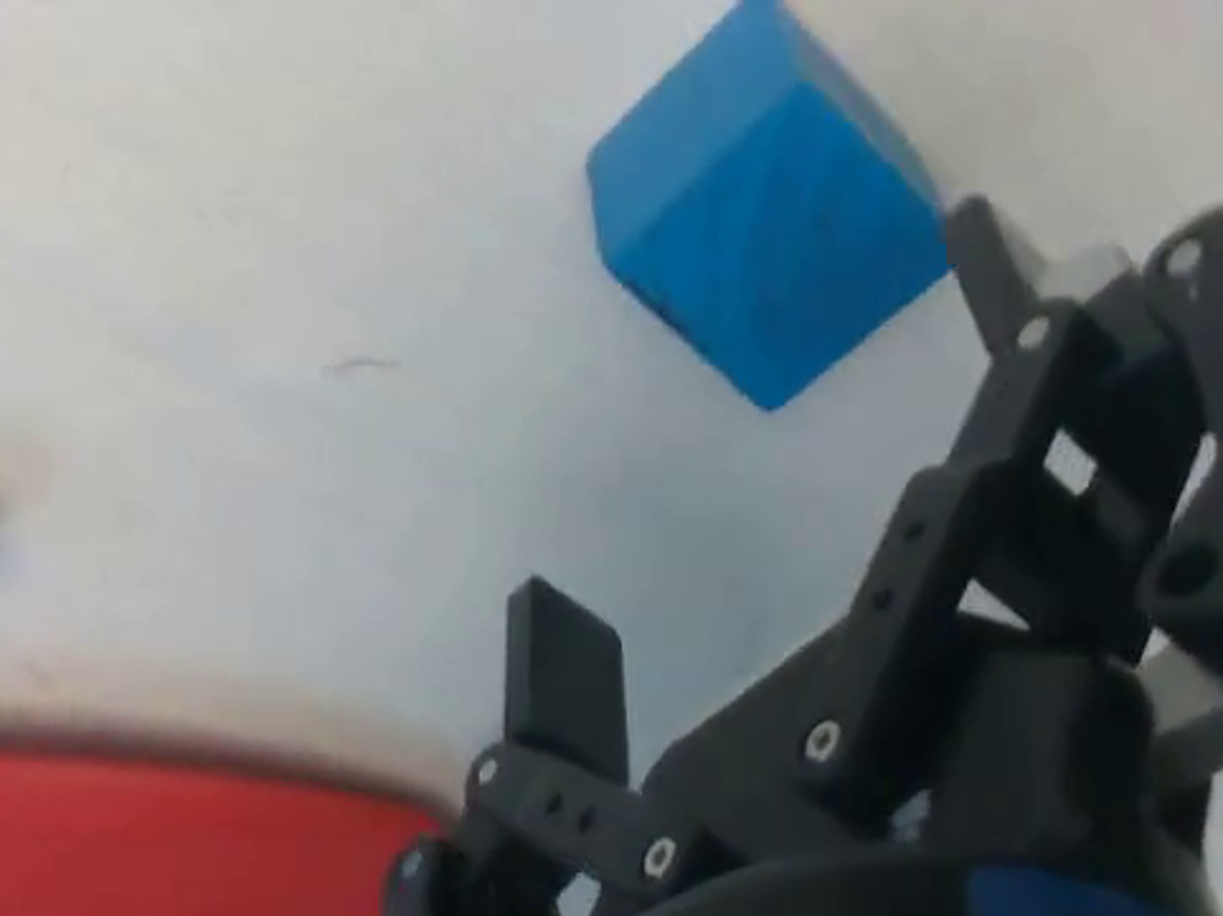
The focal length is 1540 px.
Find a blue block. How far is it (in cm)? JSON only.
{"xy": [762, 204], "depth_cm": 27.6}
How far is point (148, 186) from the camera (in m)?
0.319
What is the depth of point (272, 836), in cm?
45.0
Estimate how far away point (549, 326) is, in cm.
34.3
